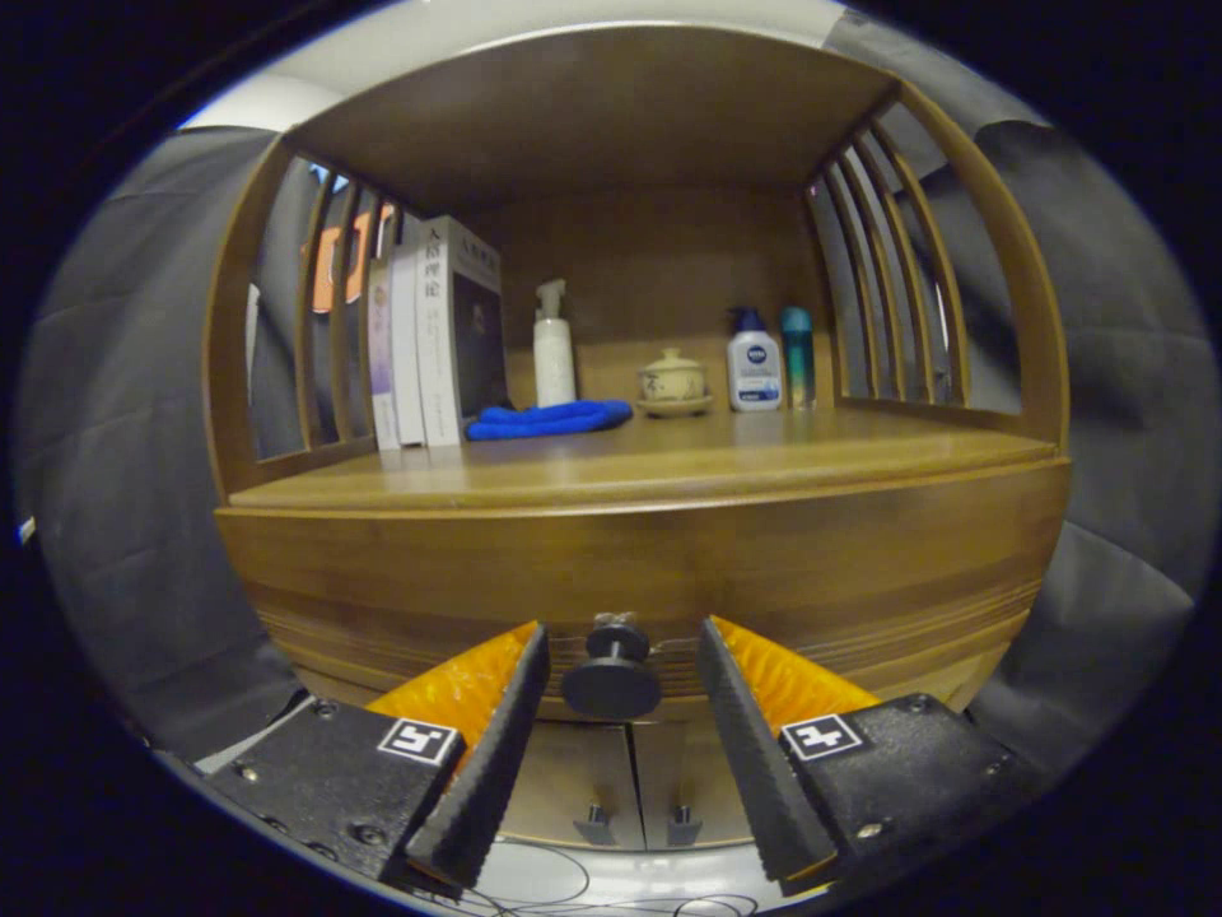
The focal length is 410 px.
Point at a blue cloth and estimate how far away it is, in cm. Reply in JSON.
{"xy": [582, 415], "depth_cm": 37.0}
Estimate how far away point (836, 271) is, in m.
0.405
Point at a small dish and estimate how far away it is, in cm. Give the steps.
Location: (684, 405)
Edge pixels: (644, 409), (709, 404)
Size in pixels = sqrt((709 - 644)^2 + (409 - 404)^2) = 65 px
Real size: about 7.2 cm
Distance from the camera = focal length * real size / size in pixels = 410 * 7.2 / 65 = 45.4 cm
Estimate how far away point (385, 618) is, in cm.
17.2
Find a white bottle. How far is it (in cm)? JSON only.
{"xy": [554, 352], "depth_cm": 45.2}
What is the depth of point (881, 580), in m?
0.154
